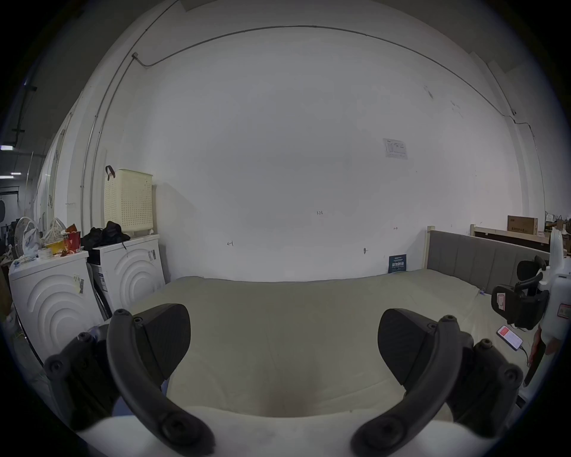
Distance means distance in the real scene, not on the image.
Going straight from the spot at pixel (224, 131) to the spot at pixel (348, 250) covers 126.8cm.
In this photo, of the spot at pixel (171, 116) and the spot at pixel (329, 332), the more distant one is the spot at pixel (171, 116).
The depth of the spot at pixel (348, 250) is 113.7cm.
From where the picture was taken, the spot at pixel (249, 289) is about 99.4cm away.
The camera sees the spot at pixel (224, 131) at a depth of 108.1cm.
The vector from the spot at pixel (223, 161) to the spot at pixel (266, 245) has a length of 68.9cm.
